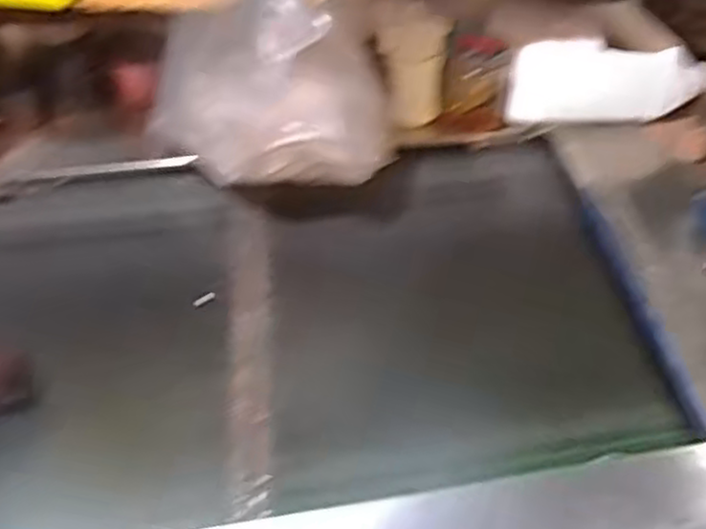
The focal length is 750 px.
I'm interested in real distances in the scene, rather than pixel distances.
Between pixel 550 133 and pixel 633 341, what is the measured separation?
0.34 metres

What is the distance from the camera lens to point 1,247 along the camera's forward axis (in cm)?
92.2

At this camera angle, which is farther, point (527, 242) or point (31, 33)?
point (31, 33)

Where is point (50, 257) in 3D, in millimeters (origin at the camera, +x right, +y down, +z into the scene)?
(-350, -16, 949)

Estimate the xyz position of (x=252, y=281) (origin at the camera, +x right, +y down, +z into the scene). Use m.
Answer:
(-0.106, 0.014, 0.859)

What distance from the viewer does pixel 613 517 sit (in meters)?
0.64

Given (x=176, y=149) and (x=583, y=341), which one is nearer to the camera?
(x=583, y=341)

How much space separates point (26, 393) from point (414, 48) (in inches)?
22.97

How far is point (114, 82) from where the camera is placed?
3.454 feet

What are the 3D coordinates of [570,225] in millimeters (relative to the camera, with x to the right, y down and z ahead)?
(261, -48, 868)

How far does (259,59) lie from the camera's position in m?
0.72

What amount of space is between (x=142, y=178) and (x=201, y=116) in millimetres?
200

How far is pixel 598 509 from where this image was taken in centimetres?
64.2

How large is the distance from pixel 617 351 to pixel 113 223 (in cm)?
62.7

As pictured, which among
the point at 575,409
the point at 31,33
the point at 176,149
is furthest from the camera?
the point at 31,33

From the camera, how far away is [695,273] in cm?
81.4

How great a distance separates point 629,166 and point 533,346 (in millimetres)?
370

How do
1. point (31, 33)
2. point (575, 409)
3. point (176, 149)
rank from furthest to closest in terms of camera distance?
point (31, 33)
point (176, 149)
point (575, 409)

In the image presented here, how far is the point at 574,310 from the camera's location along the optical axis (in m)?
0.83

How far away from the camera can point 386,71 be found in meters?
0.97

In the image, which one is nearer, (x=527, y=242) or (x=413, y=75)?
(x=527, y=242)

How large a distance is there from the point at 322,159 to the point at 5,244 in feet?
1.28

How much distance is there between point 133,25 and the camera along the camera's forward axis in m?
1.10
